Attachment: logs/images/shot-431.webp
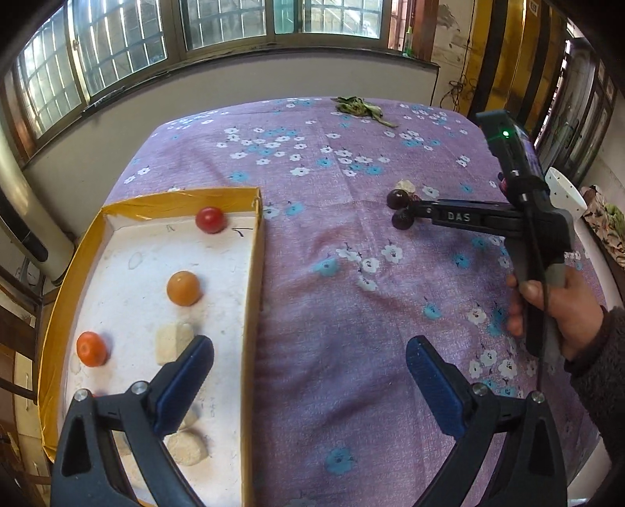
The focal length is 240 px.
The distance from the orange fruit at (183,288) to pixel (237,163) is 8.9 inches.
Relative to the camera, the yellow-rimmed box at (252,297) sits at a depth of 7.0 inches.
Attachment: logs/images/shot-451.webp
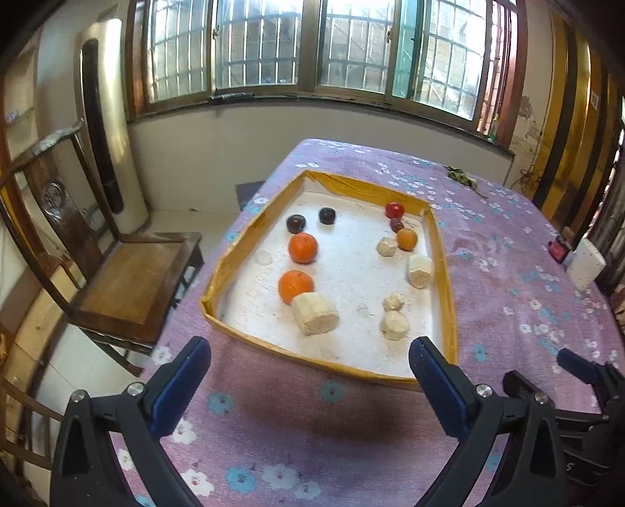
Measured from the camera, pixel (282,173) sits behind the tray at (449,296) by 10.3 inches.
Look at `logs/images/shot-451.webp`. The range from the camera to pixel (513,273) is 12.0 inches.
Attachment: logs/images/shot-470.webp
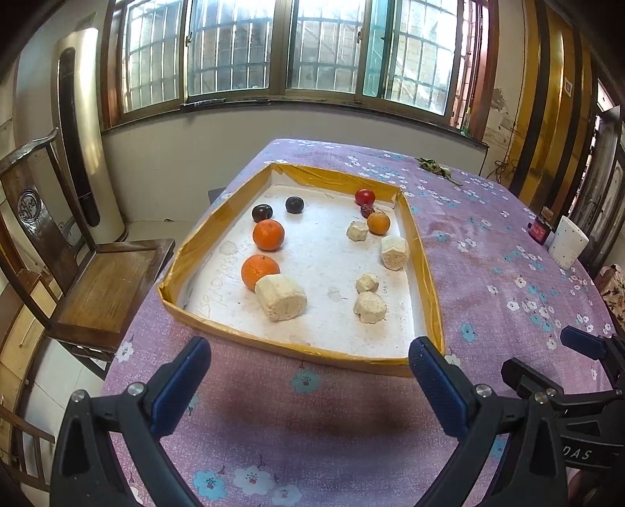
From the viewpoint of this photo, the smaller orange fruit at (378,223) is 12.1 inches away.
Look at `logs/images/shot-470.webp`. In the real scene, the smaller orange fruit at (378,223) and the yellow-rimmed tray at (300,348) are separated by 8.6 inches, point to point.
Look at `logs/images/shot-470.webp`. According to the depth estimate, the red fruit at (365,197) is 14.3 inches from the camera.
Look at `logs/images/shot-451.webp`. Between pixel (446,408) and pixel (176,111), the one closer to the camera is pixel (446,408).
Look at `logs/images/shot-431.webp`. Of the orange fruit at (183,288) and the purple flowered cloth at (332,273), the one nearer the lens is the orange fruit.
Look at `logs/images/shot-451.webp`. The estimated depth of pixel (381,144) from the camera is 47.7 inches.
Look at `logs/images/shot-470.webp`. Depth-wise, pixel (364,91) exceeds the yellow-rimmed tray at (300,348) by 38.6 inches.
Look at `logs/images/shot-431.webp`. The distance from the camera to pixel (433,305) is 8.0 inches.
